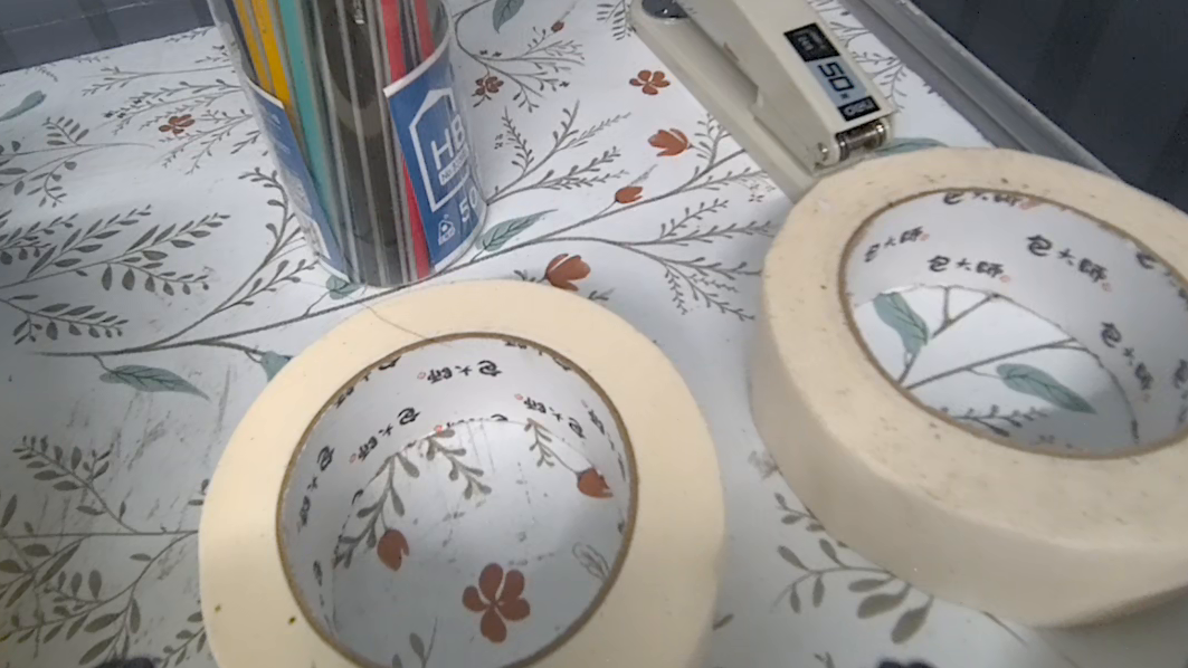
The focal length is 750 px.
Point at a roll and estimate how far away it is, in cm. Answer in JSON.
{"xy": [1041, 390], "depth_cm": 21.0}
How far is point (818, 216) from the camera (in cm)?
21.4
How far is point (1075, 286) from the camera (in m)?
0.212
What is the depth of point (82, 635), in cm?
19.4
